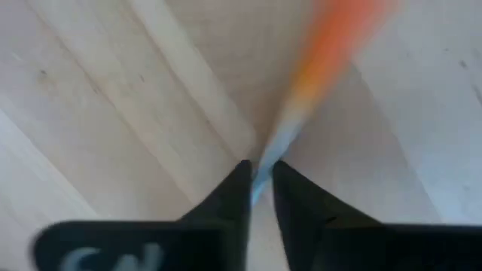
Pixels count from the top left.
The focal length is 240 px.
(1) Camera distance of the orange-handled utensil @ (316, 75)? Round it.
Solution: Around 9 cm.
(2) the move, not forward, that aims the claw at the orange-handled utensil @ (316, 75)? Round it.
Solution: 2 cm right and 4 cm up should do it.
